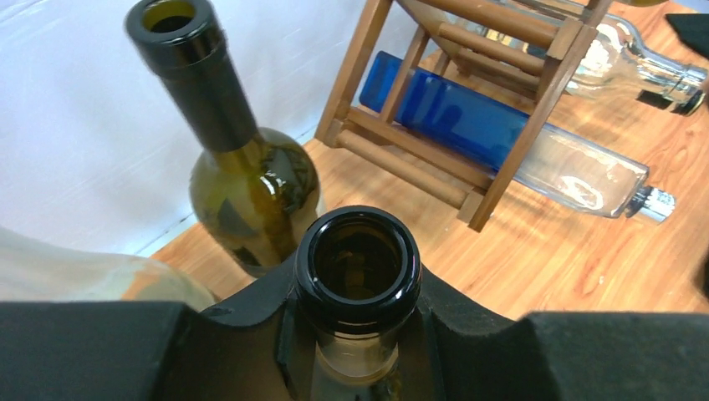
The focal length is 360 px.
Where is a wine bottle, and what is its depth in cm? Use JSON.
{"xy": [358, 261], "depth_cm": 11.3}
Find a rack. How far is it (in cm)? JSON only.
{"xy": [355, 129], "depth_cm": 26.3}
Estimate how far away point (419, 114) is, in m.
0.372
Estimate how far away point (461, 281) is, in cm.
36.9
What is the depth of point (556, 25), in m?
0.190
